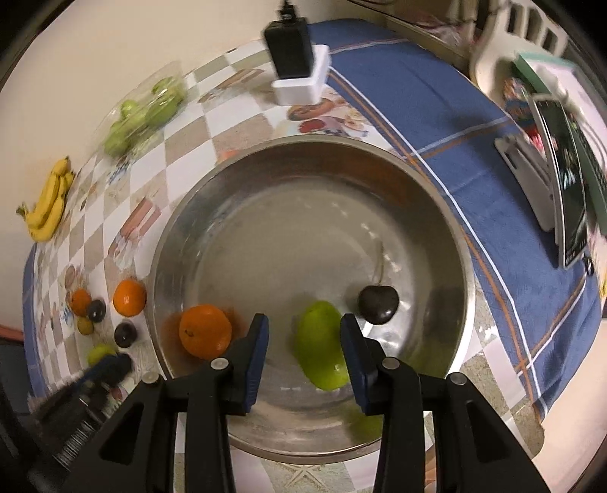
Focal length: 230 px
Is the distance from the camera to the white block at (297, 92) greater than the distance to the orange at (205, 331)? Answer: Yes.
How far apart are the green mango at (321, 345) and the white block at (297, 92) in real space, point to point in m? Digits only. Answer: 0.238
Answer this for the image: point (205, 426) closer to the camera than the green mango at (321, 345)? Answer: Yes.
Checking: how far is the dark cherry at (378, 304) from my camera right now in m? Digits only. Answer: 0.137
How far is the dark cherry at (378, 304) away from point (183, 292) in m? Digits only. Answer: 0.152
